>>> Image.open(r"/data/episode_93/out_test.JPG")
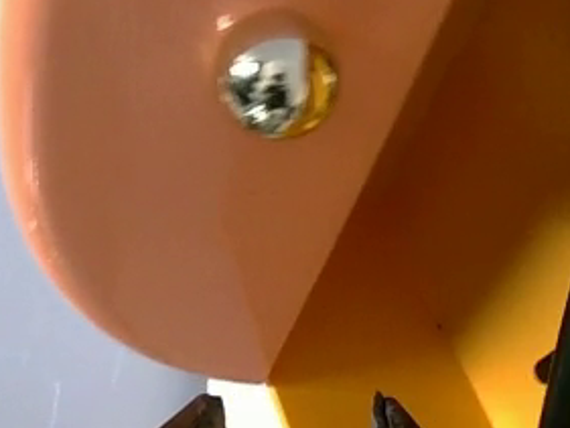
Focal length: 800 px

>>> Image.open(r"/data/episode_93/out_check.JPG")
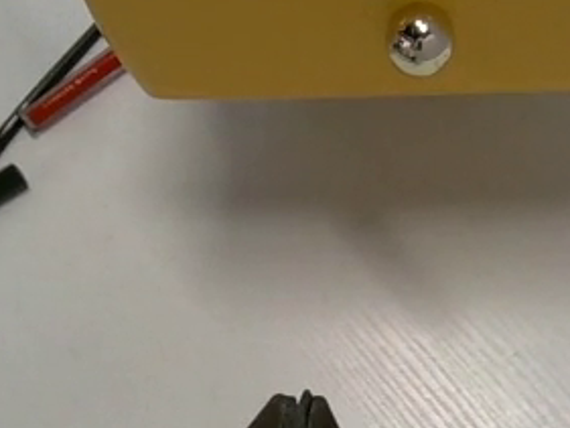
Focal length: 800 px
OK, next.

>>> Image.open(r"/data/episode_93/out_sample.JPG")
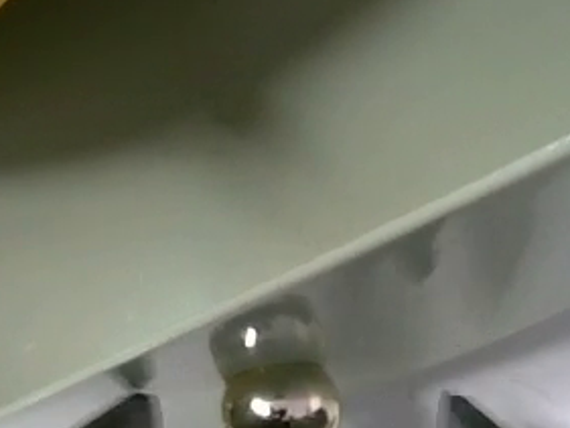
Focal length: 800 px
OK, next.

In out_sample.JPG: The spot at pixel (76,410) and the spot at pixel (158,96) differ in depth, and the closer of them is the spot at pixel (76,410).
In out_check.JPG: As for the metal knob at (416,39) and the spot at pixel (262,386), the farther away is the spot at pixel (262,386).
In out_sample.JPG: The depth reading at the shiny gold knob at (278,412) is 0.141 metres.
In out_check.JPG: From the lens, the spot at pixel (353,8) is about 0.268 metres away.
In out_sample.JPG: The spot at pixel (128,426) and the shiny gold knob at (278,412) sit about 0.028 metres from each other.
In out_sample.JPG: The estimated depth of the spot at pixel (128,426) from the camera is 0.126 metres.
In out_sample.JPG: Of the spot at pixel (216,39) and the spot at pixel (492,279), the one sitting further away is the spot at pixel (216,39).
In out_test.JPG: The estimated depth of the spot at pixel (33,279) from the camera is 0.713 metres.
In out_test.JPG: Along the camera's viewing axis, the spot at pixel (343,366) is 0.247 metres out.
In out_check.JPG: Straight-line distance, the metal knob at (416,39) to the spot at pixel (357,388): 0.161 metres.
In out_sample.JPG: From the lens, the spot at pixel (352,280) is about 0.105 metres away.
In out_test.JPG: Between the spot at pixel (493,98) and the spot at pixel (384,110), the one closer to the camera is the spot at pixel (384,110).
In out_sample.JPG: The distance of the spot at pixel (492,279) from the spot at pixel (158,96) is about 0.142 metres.
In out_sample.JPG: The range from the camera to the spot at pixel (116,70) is 0.240 metres.
